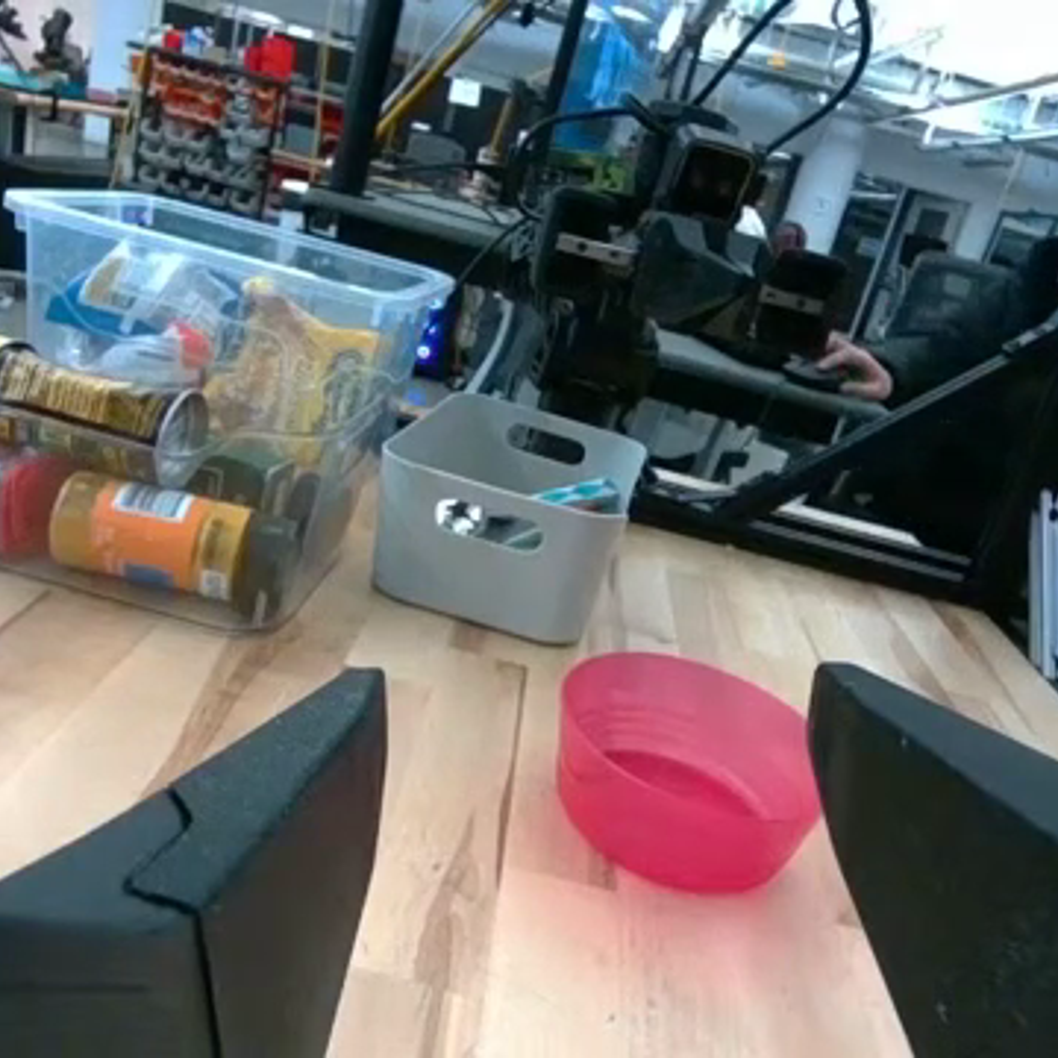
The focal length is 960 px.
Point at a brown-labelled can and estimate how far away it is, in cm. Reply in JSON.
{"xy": [127, 427], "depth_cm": 44.6}
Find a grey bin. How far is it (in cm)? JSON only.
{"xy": [518, 586], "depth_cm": 52.1}
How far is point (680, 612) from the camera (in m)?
0.61
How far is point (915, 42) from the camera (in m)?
3.97
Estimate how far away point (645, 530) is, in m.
0.75
